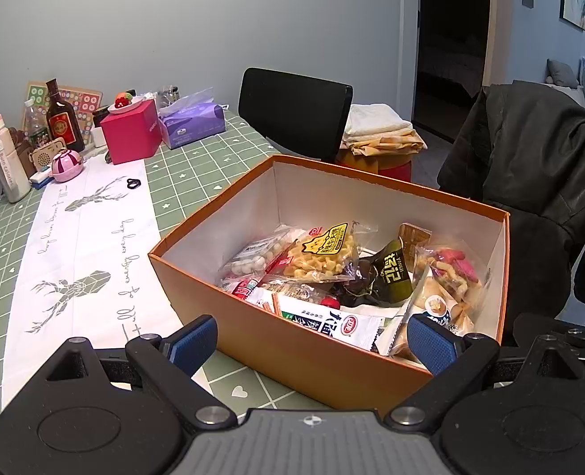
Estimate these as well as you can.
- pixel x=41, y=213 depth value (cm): 59.4
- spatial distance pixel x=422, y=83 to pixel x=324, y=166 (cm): 325.1
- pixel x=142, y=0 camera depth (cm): 72.3
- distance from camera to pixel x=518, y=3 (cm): 136.3
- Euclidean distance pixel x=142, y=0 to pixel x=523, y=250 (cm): 117.7
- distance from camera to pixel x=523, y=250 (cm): 53.8
